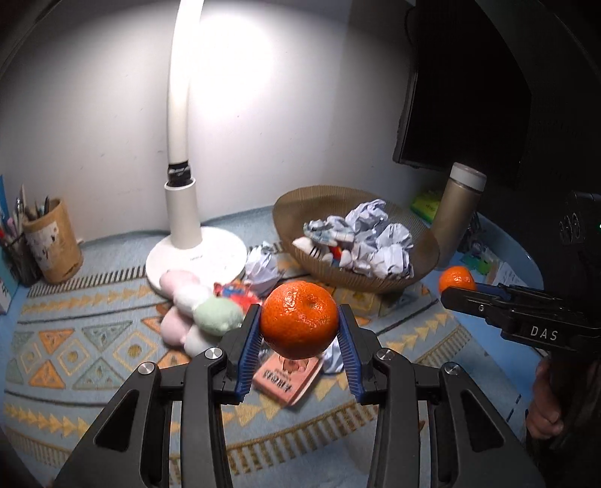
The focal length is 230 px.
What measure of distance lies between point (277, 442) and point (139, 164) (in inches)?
16.30

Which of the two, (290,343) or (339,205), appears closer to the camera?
(290,343)

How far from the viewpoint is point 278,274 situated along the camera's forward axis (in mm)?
285

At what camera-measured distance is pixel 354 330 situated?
0.092 meters

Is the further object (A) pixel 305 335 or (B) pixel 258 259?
(B) pixel 258 259

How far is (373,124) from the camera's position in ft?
1.384

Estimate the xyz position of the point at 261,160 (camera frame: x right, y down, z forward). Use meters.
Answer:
(-0.065, -0.159, 0.382)

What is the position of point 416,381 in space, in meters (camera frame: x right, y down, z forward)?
(0.041, 0.046, 0.063)

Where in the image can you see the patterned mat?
(86,338)

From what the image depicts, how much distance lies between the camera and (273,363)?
0.199m

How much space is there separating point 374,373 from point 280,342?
0.153ft

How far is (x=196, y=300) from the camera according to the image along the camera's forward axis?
0.206m

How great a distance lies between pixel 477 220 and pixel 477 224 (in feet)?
0.046

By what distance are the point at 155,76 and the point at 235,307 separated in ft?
1.141

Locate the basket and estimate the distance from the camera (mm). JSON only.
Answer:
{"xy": [428, 259], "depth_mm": 307}

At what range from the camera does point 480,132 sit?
34.3 centimetres

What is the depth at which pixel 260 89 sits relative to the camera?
304 mm

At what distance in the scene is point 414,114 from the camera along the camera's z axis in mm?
316

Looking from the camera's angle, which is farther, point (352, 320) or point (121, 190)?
point (121, 190)
